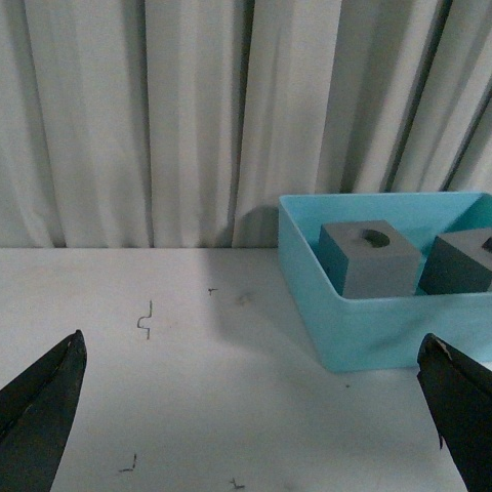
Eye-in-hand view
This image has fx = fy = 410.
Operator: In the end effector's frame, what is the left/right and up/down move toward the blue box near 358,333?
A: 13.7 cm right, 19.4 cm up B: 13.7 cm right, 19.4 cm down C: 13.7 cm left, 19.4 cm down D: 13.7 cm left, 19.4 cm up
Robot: B
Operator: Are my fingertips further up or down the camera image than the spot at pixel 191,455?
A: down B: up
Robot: B
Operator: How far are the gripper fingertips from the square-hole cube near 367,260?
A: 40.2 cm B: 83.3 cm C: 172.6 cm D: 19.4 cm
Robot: A
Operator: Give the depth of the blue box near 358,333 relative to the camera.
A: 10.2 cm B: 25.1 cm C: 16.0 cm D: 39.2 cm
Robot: D
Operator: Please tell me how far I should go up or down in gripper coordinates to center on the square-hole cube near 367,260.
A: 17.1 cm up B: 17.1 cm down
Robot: B
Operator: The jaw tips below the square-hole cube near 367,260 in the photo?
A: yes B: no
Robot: A
